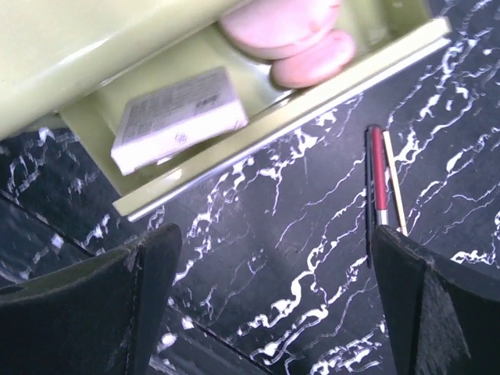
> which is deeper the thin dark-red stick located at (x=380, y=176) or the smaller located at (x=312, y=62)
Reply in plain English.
Between the thin dark-red stick located at (x=380, y=176) and the smaller located at (x=312, y=62), the more distant from the lens is the thin dark-red stick.
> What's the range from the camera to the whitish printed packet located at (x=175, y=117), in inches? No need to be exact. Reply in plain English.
The camera sees the whitish printed packet located at (x=175, y=117) at a depth of 8 inches.
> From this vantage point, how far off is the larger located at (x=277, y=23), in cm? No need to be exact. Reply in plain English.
Looking through the camera, the larger located at (x=277, y=23) is about 22 centimetres away.
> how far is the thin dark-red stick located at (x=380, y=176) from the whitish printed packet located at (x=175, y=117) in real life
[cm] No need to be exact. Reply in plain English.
Between the whitish printed packet located at (x=175, y=117) and the thin dark-red stick located at (x=380, y=176), the distance is 24 centimetres.
